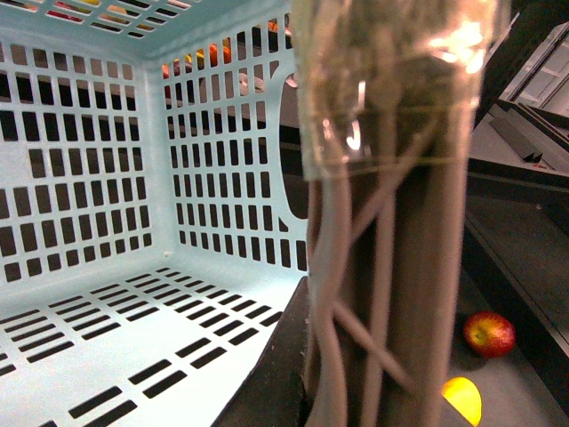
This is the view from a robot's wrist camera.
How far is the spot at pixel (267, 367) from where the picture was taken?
About 6.7 cm.
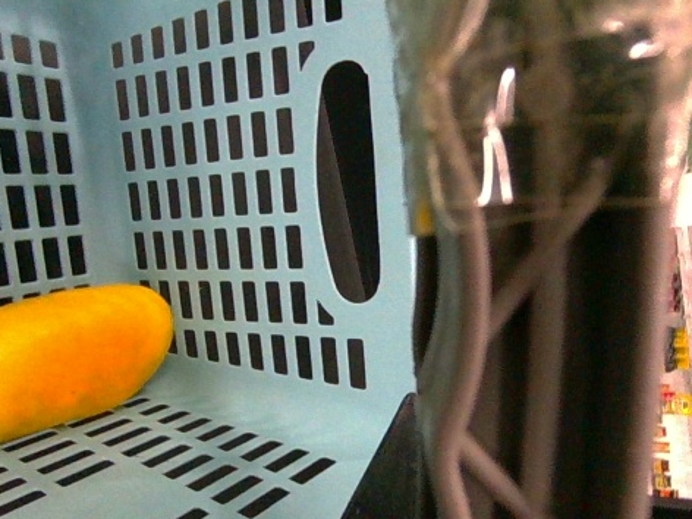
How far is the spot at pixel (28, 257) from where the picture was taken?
About 30.9 cm.
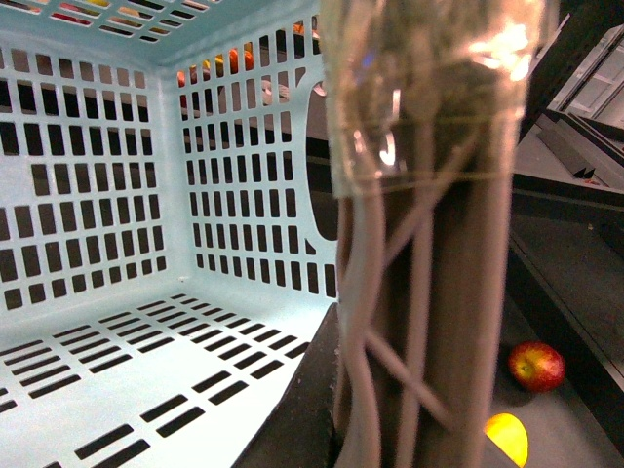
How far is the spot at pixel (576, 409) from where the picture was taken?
About 62.0 cm.
